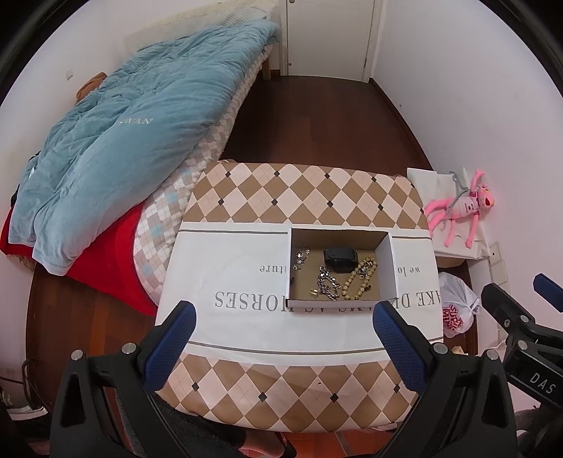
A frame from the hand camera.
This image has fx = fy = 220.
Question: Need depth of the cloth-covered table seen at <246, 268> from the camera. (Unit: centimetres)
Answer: The camera is 39.6 cm from the cloth-covered table seen at <246, 268>.

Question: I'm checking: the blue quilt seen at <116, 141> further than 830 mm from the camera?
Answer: no

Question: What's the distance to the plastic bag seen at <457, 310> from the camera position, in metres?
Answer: It's 0.576 m away.

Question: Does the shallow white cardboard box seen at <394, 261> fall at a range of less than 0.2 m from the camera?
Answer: no

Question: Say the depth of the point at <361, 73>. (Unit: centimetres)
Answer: 165.5 cm from the camera.

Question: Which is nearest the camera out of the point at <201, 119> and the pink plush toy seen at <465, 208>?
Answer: That would be the point at <201, 119>.

